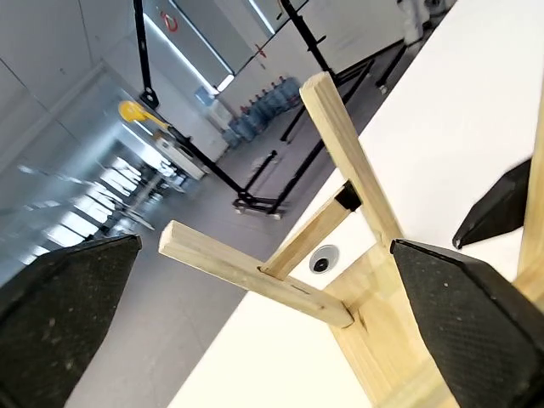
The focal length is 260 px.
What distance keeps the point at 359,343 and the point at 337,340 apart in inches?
1.19

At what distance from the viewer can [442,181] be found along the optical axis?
1.181 ft

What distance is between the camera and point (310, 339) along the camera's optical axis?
34.7 centimetres

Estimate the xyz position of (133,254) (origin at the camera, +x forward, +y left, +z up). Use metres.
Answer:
(0.092, 0.049, -0.011)

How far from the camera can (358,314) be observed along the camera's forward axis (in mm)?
305

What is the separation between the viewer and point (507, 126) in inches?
13.50

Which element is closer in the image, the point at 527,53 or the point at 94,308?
the point at 94,308

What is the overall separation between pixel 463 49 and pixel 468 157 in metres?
0.34

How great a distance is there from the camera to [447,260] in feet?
0.22

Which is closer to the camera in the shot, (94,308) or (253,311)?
(94,308)

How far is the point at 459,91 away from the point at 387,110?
5.89 inches

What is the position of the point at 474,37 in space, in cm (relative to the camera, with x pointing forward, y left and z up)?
(52.5, -41.7, 38.0)

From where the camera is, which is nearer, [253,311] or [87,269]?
[87,269]

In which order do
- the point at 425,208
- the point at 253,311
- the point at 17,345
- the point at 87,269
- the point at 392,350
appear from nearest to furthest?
the point at 17,345 → the point at 87,269 → the point at 392,350 → the point at 425,208 → the point at 253,311

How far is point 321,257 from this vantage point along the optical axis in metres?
0.43

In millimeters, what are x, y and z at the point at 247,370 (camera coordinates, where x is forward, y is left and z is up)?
(391, 36, -223)

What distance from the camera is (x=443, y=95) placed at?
47.8 cm

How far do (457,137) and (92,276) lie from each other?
1.581 feet

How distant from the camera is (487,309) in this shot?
54 mm

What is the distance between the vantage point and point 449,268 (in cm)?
6.6

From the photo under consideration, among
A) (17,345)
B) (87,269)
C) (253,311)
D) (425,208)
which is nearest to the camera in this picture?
(17,345)

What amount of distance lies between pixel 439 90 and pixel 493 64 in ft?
0.28

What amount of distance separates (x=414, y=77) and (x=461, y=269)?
69.1 centimetres
